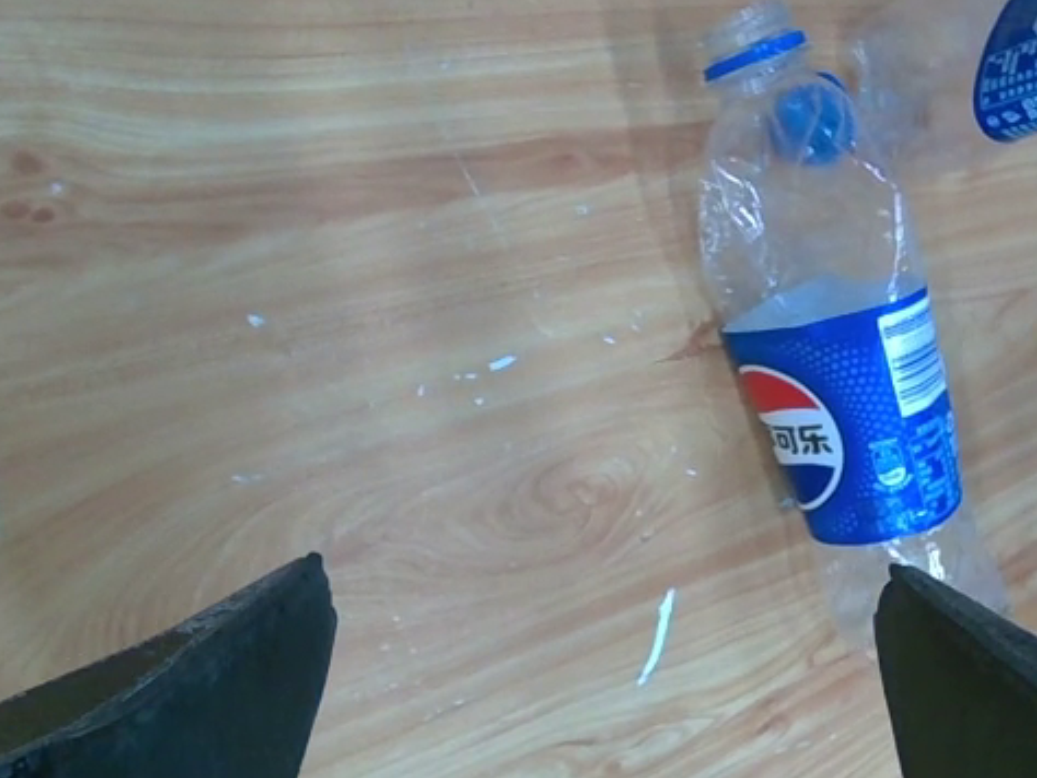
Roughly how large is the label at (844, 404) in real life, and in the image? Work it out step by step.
True size ≈ 7.6 cm
Edges: (827, 319), (873, 544)
Size in the image = √((873 - 827)² + (544 - 319)²) = 230 px
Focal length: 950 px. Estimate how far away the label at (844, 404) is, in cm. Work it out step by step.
Depth = focal length × true size / size in the image = 950 × 7.6 / 230 = 31.4 cm
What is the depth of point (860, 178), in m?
0.307
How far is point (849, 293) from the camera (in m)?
0.286
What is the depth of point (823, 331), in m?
0.287
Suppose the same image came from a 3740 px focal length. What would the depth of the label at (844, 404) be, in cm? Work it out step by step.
Depth = focal length × true size / size in the image = 3740 × 7.6 / 230 = 123.6 cm
